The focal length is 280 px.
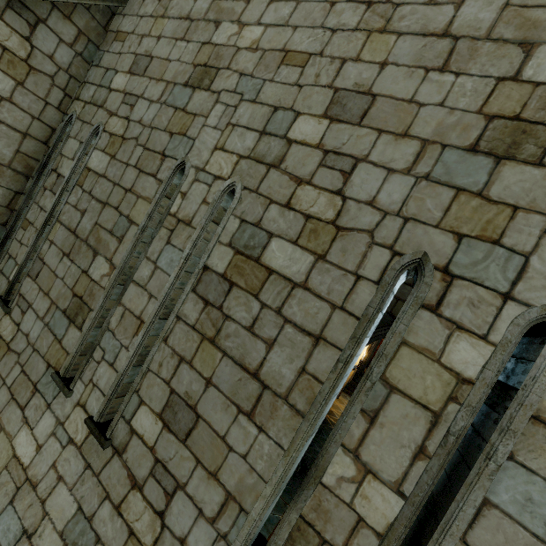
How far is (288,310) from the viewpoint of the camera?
9.50ft

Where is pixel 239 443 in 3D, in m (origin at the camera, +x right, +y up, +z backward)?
(-0.34, -1.71, -2.82)

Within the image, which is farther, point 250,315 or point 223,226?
point 223,226

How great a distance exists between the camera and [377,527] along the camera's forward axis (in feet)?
7.38

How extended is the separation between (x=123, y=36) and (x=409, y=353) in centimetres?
692

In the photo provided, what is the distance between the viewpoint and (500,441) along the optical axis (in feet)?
6.78

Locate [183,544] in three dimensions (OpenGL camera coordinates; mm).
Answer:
(-914, -2759, -2841)

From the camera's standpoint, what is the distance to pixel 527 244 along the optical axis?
7.36 ft

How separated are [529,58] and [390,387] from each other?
3.11 m

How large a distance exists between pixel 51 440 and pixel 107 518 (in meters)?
1.33

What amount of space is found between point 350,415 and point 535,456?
4.11ft

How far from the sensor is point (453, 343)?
2.30 m

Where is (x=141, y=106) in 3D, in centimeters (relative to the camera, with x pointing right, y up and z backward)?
(-212, 269, -455)

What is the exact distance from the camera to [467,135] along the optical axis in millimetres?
2573

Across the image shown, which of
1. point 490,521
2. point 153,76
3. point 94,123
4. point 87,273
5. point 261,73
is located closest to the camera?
point 490,521

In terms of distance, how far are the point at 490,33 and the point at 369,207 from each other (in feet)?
6.36

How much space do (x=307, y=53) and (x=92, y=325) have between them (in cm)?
459

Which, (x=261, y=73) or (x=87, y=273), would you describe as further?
(x=87, y=273)

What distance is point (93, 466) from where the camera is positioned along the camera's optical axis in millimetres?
3414

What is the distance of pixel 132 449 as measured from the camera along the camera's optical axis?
3305 mm

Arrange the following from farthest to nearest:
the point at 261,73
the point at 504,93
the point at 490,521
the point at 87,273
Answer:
the point at 87,273 → the point at 261,73 → the point at 504,93 → the point at 490,521

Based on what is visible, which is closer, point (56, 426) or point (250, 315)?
point (250, 315)

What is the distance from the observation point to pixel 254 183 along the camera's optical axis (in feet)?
11.1
